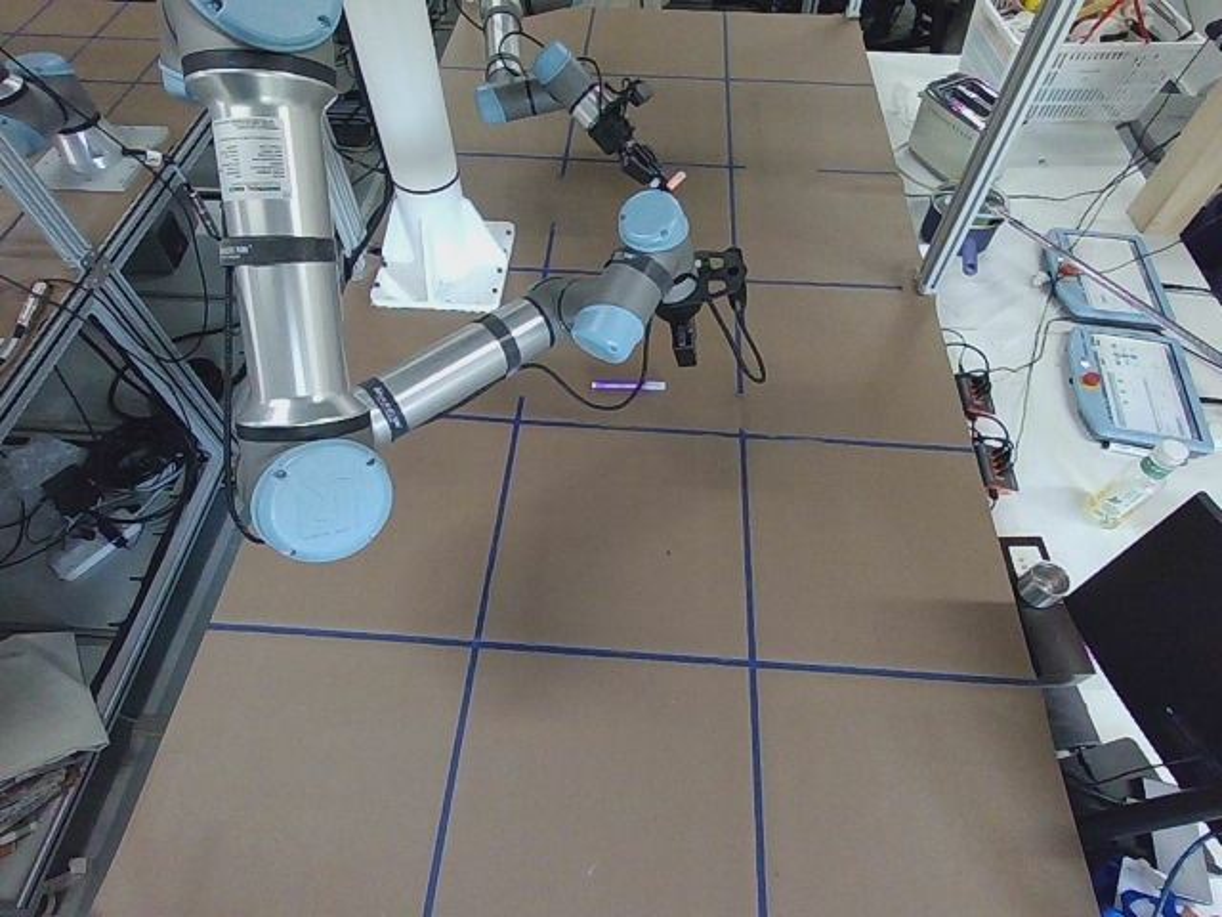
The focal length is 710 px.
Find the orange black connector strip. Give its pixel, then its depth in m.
(997, 459), 1.280 m
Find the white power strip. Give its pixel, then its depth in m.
(67, 564), 1.868 m
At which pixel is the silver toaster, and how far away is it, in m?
(953, 111), 1.751 m
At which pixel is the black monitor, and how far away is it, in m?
(1150, 621), 0.858 m
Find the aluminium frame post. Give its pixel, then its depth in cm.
(1045, 44), 102.8 cm
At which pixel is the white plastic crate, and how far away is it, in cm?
(1112, 54), 183.0 cm
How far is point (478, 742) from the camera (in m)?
0.947
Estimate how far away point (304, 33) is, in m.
0.536
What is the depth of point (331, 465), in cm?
60.8
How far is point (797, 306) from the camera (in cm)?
142.3
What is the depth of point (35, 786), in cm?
151.6
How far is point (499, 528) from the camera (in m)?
1.131
